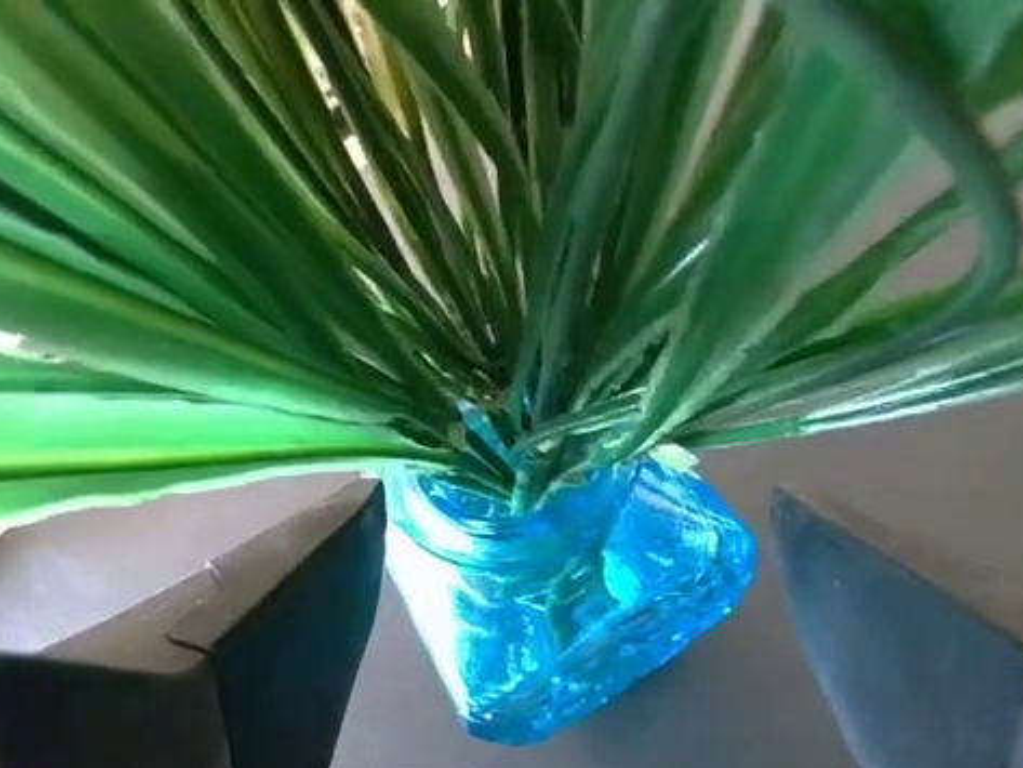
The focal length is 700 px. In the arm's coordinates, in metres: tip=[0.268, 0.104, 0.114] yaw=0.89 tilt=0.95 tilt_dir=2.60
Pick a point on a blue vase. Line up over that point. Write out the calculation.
Blue vase: at (530, 650)
Going straight down, the gripper lands at: (642, 686)
Gap right in the image ~ -0.020 m
Gap up in the image ~ -0.006 m, after correcting for the viewing angle (in raw pixels, the point is above the landing spot)
Image right, in the arm's axes = (cos(yaw), sin(yaw)) = (cos(0.89), sin(0.89)) = (0.629, 0.777)
Image up, in the arm's axes = (-sin(yaw), cos(yaw)) = (-0.777, 0.629)
Move = gap right * image right + gap up * image up = -0.020 * (0.629, 0.777) + (-0.006) * (-0.777, 0.629) = (-0.008, -0.019) m
Goal = tip + move = (0.268, 0.104) + (-0.008, -0.019) = (0.260, 0.085) m
Distance to move = sqrt((-0.008)**2 + (-0.019)**2) = 0.021 m
Lined up to begin with (within 0.02 m)? 0.021 >= 0.02, so no
